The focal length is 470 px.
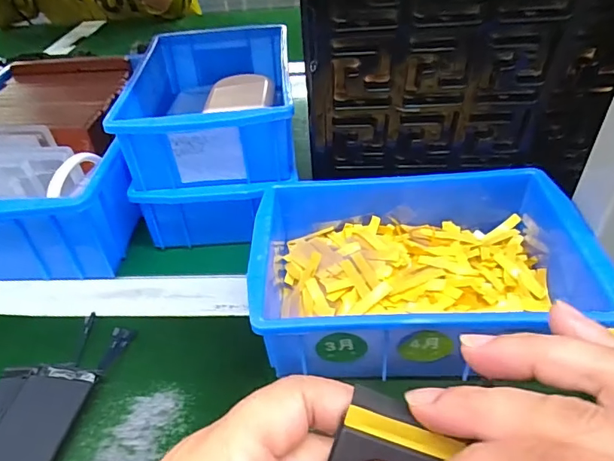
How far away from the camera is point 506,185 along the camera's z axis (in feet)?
1.126

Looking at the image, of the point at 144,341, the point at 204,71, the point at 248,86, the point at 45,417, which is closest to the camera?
the point at 45,417

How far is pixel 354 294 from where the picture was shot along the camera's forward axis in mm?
310

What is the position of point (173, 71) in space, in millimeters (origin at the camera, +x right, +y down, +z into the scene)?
(-138, -163, 479)

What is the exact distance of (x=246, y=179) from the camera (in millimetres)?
354

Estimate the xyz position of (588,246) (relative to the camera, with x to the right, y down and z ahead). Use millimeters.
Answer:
(161, 9, 280)

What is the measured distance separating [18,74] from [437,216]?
487mm

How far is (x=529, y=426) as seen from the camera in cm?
13.1

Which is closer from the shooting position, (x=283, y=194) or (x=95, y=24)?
(x=283, y=194)

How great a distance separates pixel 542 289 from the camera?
310mm

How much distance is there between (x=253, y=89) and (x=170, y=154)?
0.440 ft

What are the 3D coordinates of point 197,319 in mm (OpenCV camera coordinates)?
(-79, 63, 334)

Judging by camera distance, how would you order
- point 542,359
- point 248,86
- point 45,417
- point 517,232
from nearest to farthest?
point 542,359
point 45,417
point 517,232
point 248,86

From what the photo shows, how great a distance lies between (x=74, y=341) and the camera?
0.321 metres

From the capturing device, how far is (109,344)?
0.315 m

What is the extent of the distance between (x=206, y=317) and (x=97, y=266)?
0.103 metres

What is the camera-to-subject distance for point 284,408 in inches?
5.86

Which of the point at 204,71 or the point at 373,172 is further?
the point at 204,71

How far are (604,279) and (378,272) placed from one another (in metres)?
0.126

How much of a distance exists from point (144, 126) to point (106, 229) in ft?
0.296

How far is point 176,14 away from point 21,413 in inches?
32.83

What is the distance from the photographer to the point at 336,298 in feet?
1.031

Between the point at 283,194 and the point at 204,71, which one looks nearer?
the point at 283,194
